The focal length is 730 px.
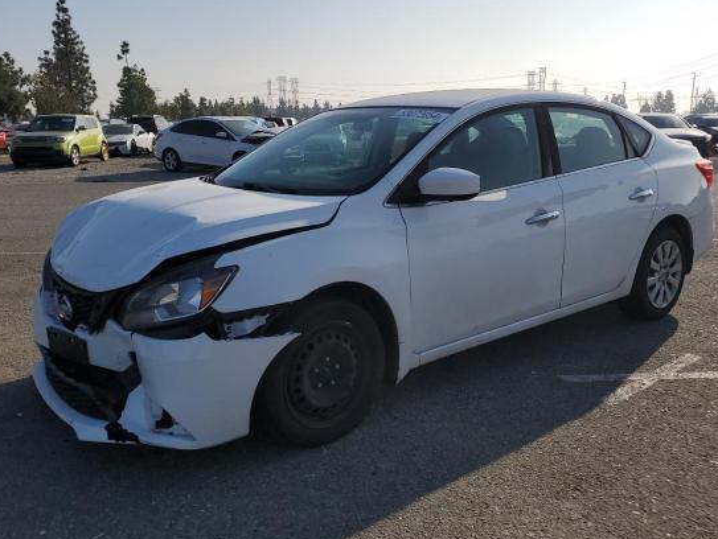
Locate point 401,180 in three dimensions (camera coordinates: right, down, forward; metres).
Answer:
(0.21, -0.45, 3.68)

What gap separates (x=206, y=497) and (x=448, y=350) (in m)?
1.48

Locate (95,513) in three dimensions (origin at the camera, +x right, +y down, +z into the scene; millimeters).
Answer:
(-1047, 970, 2937)

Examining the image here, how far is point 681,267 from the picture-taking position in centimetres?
531

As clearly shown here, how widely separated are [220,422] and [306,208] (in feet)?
3.46

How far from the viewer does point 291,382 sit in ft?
10.9

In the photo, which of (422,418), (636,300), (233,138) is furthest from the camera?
(233,138)

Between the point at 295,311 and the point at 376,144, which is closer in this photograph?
the point at 295,311

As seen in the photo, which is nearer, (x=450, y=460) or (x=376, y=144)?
(x=450, y=460)

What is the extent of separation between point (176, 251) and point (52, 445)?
1203 mm

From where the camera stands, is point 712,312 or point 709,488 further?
point 712,312

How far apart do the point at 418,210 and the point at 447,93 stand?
1.41m

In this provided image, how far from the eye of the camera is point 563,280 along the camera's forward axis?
4.37m

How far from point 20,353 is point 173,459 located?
75.4 inches

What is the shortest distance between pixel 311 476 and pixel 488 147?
2077 millimetres

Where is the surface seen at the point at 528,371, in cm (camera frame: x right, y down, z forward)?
(102, 62, 442)

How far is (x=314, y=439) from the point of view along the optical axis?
3.43m

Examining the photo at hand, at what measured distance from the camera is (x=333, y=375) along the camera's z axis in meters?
3.44

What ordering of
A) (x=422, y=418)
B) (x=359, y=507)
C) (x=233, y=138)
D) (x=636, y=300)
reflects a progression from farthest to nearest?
(x=233, y=138)
(x=636, y=300)
(x=422, y=418)
(x=359, y=507)

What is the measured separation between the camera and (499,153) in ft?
13.7

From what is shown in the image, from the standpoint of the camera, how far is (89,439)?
312 cm

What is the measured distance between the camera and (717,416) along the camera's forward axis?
3.78 m

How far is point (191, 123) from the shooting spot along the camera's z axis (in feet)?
69.6
